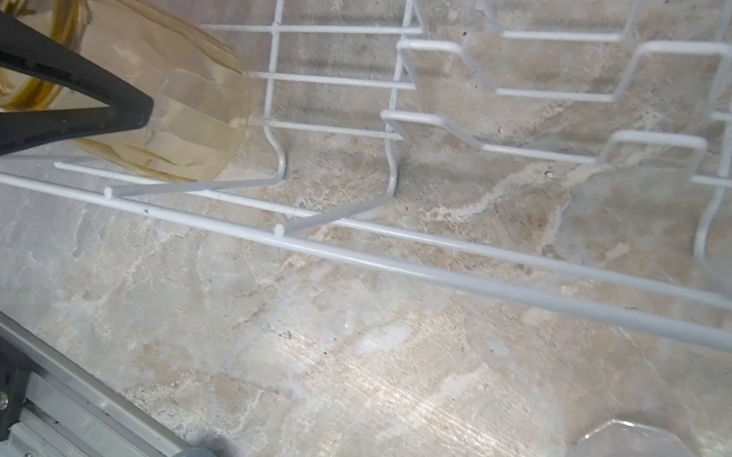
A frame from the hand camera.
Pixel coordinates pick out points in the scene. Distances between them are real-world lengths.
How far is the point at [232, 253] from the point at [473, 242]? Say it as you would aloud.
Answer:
Sixteen centimetres.
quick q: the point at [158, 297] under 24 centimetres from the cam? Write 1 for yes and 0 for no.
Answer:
0
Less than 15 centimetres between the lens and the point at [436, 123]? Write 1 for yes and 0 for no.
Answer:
0
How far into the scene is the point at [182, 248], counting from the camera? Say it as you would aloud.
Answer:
Thirty-two centimetres.
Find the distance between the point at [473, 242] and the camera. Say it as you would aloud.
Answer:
Twenty-four centimetres.
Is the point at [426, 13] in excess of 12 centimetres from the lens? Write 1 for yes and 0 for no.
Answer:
1
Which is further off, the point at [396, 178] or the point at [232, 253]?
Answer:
The point at [232, 253].
